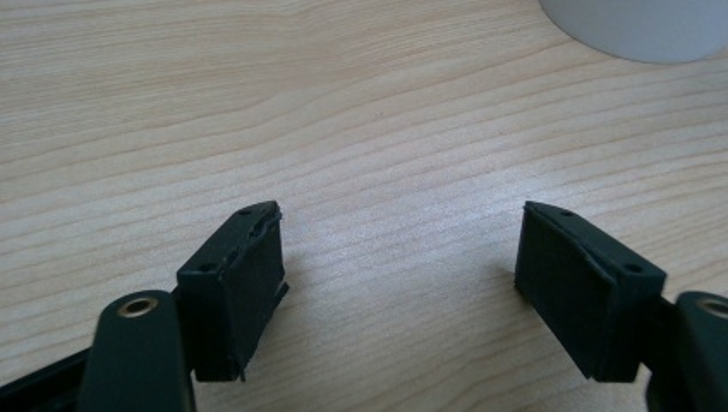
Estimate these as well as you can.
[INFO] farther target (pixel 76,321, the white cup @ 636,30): The white cup @ 636,30.
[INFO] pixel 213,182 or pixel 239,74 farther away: Pixel 239,74.
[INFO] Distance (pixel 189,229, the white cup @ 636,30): 24.6 cm.
